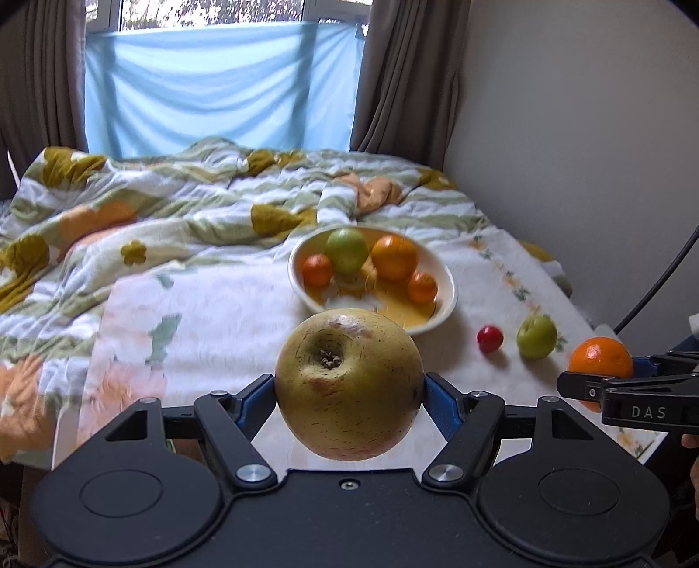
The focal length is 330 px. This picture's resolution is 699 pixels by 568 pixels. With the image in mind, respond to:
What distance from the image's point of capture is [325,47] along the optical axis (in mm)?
1103

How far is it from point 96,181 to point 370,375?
38.24 inches

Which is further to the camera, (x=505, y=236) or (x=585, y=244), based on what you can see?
(x=585, y=244)

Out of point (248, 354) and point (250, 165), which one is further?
point (250, 165)

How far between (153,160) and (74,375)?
3.172 ft

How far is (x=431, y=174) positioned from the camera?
3.886 ft

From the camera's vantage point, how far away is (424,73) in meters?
1.143

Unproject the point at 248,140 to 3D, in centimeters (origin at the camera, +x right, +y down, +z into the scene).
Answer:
(-46.5, -75.5, 130.7)

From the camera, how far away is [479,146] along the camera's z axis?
3.722ft

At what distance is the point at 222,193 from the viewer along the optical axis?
0.794m

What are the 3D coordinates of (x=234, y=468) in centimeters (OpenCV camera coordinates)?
(-2.5, 3.5, 6.1)

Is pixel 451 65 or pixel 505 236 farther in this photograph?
pixel 451 65

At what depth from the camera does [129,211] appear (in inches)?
26.98

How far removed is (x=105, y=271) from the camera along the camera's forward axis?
1.804ft

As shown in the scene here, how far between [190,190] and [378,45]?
0.958 metres

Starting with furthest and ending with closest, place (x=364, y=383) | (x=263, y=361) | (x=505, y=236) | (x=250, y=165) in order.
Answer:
(x=250, y=165), (x=505, y=236), (x=263, y=361), (x=364, y=383)

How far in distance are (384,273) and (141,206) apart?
0.717 meters

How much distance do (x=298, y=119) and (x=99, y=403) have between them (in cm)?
145.3

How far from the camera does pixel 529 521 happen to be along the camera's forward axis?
4.2 cm

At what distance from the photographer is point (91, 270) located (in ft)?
1.758

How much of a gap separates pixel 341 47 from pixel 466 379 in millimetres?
1480

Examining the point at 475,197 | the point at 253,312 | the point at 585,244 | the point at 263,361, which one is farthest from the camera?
the point at 475,197

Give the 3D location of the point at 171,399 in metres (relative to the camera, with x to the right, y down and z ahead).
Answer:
(-0.157, 0.082, 0.247)
